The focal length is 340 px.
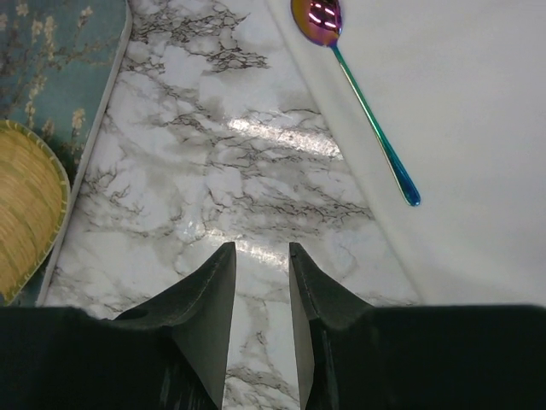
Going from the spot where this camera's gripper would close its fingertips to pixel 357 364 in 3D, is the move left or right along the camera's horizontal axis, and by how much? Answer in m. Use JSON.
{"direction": "right", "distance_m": 0.016}

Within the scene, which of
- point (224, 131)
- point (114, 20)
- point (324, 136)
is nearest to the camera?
point (324, 136)

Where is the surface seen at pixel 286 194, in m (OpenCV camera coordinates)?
(0.010, -0.012, 0.316)

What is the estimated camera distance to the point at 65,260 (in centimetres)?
43.0

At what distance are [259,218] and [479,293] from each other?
19.6cm

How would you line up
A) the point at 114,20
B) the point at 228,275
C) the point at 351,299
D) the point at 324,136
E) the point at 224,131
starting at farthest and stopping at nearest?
the point at 114,20 > the point at 224,131 > the point at 324,136 > the point at 228,275 > the point at 351,299

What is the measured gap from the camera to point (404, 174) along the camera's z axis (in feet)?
0.903

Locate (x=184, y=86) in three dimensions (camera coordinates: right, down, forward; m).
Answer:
(-0.096, -0.127, 0.353)

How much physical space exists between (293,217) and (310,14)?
176 mm

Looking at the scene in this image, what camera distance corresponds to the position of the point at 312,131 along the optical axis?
30.5 centimetres

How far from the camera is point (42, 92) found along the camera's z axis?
42.5cm

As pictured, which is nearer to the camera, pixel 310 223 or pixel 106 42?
pixel 310 223

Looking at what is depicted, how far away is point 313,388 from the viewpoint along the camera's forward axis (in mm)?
65

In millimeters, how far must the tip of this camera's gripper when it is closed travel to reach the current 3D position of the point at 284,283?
180

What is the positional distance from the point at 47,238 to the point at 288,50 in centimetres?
34.4

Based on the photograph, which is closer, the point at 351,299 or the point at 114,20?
the point at 351,299

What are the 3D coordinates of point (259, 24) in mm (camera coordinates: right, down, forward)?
(-15, -175, 319)

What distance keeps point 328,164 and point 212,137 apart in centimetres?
12.4

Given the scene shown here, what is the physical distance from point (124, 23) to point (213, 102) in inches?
5.86

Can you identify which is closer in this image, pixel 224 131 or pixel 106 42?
pixel 224 131

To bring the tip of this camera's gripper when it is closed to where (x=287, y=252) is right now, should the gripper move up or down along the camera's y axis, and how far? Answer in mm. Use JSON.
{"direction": "down", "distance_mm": 23}

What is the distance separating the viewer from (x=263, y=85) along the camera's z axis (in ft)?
1.052

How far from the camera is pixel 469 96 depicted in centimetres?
25.7

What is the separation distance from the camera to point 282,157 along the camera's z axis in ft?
1.037

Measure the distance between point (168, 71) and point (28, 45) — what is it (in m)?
0.227

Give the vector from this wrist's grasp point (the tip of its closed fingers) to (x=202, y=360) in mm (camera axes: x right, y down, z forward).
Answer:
(-12, 18, -68)

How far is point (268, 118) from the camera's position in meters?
0.320
